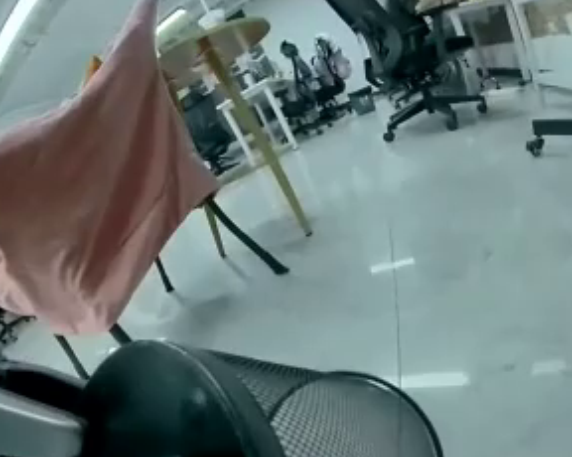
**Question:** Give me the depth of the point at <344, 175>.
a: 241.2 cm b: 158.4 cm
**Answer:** b

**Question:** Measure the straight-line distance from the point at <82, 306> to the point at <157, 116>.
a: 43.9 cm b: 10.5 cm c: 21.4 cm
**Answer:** a

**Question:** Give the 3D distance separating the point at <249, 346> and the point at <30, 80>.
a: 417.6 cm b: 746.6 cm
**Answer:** a

